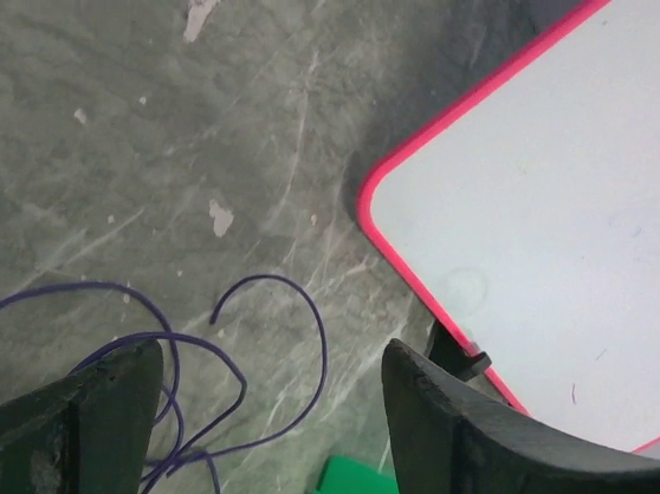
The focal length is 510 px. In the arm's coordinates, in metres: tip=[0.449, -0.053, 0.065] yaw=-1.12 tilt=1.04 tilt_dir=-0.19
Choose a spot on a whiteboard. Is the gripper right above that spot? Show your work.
Whiteboard: pixel (575, 215)
Where the gripper would land: (164, 320)
Offset right in the image ≈ 0.195 m
Offset up in the image ≈ 0.042 m
Image right, in the arm's axes = (cos(yaw), sin(yaw)) = (cos(-1.12), sin(-1.12)) = (0.436, -0.900)
Image up, in the arm's axes = (-sin(yaw), cos(yaw)) = (0.900, 0.436)
Move = offset right × image right + offset up × image up = 0.195 × (0.436, -0.900) + 0.042 × (0.900, 0.436) = (0.123, -0.157) m
Target = tip + move = (0.449, -0.053) + (0.123, -0.157) = (0.572, -0.210) m
Distance to move = √(0.123² + (-0.157)²) = 0.199 m
Lined up (within 0.02 m)? 0.199 ≥ 0.02, so no
